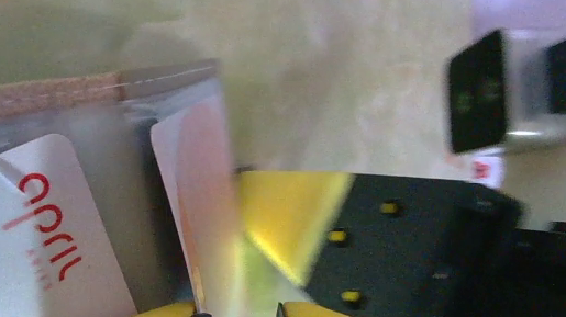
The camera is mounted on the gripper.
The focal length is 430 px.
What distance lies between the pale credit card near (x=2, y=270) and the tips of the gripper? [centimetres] 5.0
